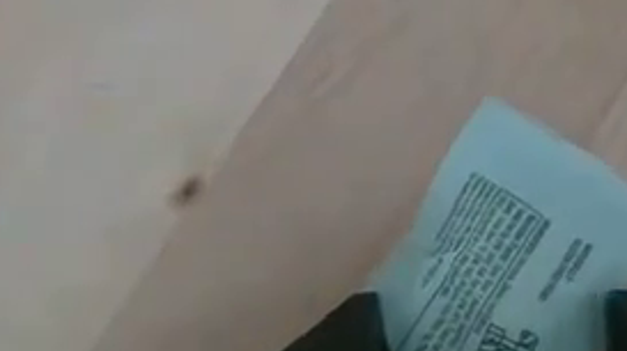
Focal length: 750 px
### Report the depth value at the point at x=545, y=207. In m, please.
around 0.094 metres

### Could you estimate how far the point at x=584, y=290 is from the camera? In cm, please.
around 9.3 centimetres

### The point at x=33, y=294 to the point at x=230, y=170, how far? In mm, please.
around 27 millimetres

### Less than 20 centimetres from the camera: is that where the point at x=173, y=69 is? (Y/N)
Y

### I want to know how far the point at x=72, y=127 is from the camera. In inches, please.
around 3.8 inches

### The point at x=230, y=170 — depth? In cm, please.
around 9.5 centimetres

